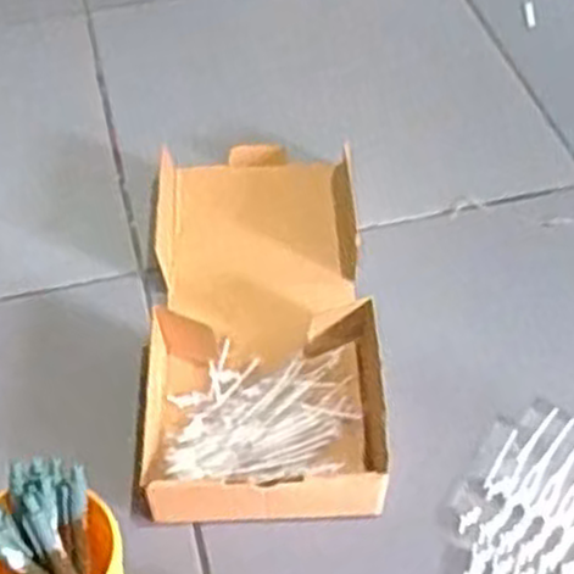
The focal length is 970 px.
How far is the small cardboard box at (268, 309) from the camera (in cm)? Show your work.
Endpoints: (263, 143), (261, 522)
Real size: about 29.8 cm
Size in the image = sqrt((263 - 261)^2 + (522 - 143)^2) = 379 px
Depth = focal length * real size / size in the image = 970 * 29.8 / 379 = 76.3 cm
